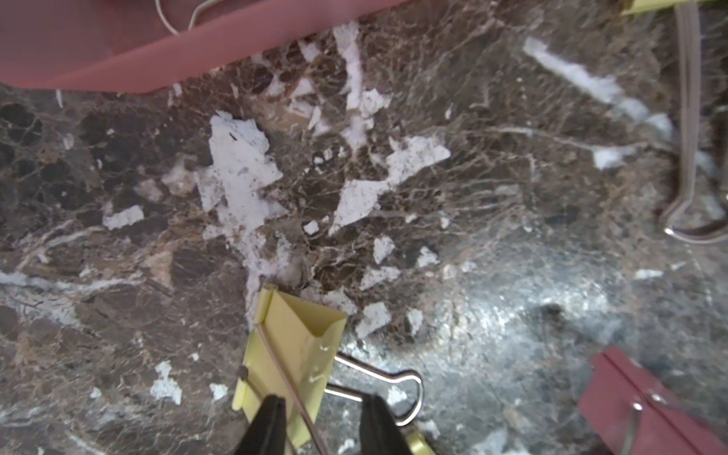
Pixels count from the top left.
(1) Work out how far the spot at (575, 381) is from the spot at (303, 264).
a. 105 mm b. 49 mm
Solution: a
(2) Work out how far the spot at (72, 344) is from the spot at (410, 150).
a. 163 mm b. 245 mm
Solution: a
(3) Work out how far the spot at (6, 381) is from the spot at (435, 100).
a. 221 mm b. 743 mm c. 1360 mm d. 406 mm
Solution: a
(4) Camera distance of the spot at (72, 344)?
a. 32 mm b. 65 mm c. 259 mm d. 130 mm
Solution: d
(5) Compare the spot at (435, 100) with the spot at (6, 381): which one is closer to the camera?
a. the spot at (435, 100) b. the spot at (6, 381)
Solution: a
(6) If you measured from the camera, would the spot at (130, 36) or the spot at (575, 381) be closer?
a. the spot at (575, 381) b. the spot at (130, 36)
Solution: b
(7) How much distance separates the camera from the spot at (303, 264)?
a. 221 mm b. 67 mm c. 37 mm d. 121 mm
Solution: d
